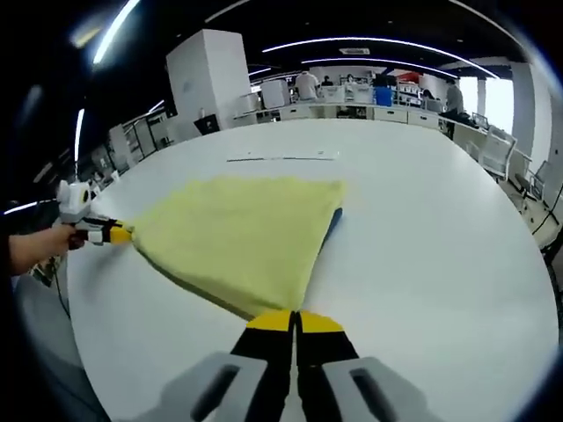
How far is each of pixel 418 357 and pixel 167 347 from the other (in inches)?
8.14

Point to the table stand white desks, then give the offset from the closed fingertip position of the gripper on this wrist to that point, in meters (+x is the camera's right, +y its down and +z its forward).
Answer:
(352, 110), offset (1.497, -2.903, 3.656)

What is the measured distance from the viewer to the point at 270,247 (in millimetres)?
175

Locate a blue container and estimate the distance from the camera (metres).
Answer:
(383, 95), 1.588 metres

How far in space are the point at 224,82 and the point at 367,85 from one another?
2.093 meters

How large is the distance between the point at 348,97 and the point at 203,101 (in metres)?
2.103

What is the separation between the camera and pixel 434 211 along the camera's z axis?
0.199 m

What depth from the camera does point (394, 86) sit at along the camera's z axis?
3.591m

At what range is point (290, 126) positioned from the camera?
2.483 feet

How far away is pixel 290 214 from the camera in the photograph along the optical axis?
213 mm

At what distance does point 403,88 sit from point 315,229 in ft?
19.870

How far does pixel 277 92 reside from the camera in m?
1.924

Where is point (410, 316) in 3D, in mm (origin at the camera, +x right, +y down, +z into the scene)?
(94, 73, 111)

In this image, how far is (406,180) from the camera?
0.877 feet

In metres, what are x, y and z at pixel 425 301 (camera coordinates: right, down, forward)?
(0.113, 0.064, 0.117)

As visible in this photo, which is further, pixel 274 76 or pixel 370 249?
pixel 274 76

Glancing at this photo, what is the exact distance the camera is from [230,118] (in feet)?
8.059

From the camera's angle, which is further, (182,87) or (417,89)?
(417,89)

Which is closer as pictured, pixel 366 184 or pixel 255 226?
pixel 255 226

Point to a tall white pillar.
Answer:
(208,75)
